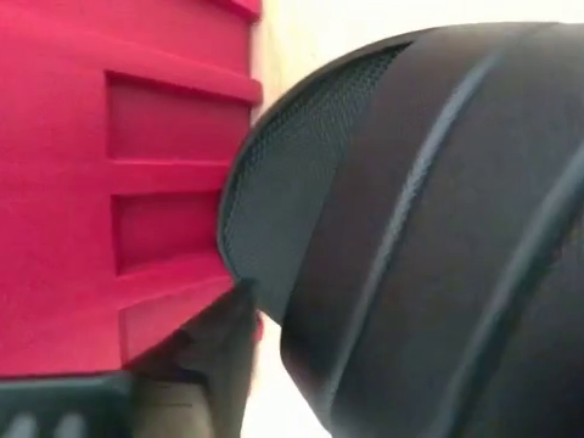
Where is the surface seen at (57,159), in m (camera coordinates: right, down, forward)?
(-0.057, -0.014, 0.096)

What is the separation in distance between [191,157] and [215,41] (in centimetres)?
4.1

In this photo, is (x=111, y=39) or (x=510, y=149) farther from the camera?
(x=111, y=39)

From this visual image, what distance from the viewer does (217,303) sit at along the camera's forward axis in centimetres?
8.5

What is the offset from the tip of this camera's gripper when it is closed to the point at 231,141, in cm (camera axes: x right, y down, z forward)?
(-3.2, -4.8, 3.2)

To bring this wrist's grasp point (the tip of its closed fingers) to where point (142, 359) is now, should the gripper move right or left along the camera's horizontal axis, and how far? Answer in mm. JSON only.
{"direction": "left", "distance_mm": 34}

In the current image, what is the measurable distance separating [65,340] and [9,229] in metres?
0.030

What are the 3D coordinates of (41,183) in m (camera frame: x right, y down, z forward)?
(-0.060, -0.009, 0.093)

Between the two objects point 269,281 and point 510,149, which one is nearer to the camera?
point 510,149

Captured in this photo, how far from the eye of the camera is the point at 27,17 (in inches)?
3.53

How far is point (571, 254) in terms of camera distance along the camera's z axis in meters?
0.062

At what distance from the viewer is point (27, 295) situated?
0.292ft

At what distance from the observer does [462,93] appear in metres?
0.072

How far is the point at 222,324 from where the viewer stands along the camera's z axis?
2.93 inches

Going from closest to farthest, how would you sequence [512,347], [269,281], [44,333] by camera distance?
1. [512,347]
2. [44,333]
3. [269,281]

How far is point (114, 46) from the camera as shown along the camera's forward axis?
0.345 ft

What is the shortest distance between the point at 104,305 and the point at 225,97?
7.7 centimetres

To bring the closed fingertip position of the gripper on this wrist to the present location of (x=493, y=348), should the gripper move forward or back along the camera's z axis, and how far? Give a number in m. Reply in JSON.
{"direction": "back", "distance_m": 0.041}

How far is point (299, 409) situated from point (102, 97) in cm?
13.6

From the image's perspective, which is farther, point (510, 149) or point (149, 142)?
point (149, 142)

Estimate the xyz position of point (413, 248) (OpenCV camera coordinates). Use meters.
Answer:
(0.023, 0.006, 0.076)

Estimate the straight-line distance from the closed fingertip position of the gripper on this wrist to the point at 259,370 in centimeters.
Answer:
8.1

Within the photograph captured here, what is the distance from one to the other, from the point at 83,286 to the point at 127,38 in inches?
2.68

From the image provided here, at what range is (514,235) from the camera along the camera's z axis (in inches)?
2.55

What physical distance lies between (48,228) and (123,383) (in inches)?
2.93

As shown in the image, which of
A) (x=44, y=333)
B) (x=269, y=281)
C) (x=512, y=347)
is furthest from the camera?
(x=269, y=281)

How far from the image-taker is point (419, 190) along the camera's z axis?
2.99 inches
